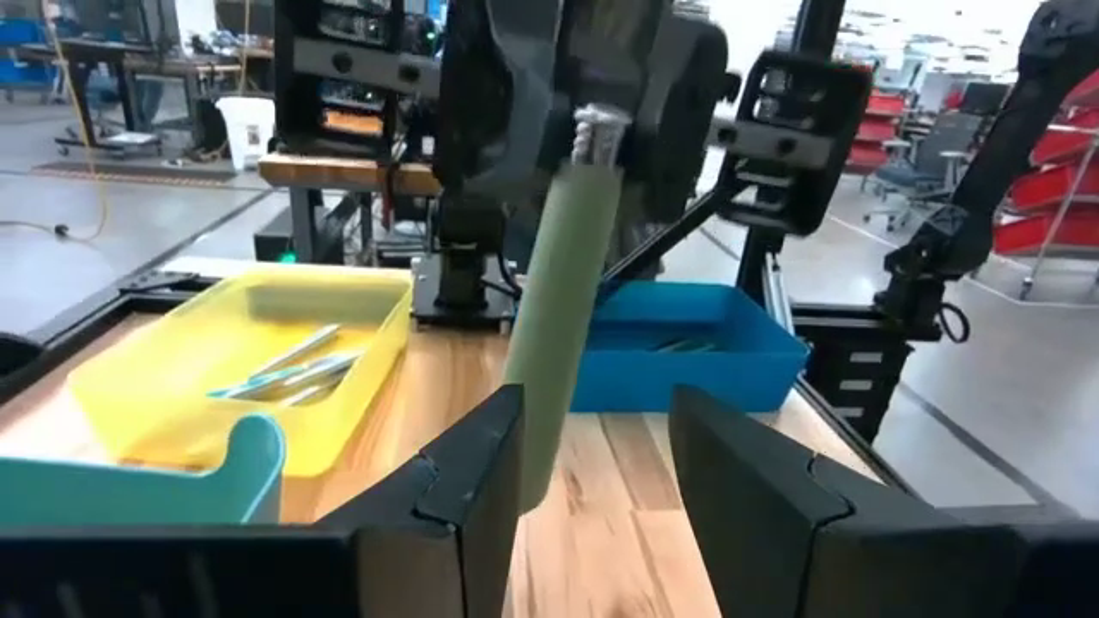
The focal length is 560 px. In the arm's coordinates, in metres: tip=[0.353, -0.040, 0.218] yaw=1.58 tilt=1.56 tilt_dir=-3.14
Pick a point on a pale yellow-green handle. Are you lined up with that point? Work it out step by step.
Pale yellow-green handle: pixel (577, 222)
Going straight down, the gripper lands: below the picture
Offset right in the picture ≈ -0.008 m
Offset up in the picture ≈ 0.027 m
Picture right, in the arm's axes = (cos(yaw), sin(yaw)) = (cos(1.58), sin(1.58)) = (-0.009, 1.000)
Picture up, in the arm's axes = (-sin(yaw), cos(yaw)) = (-1.000, -0.009)
Move = offset right × picture right + offset up × picture up = -0.008 × (-0.009, 1.000) + 0.027 × (-1.000, -0.009) = (-0.027, -0.008) m
Goal = tip + move = (0.353, -0.040) + (-0.027, -0.008) = (0.326, -0.048) m
Length of the move = √((-0.027)² + (-0.008)²) = 0.028 m
Lined up (within 0.02 m)? 0.028 ≥ 0.02, so no
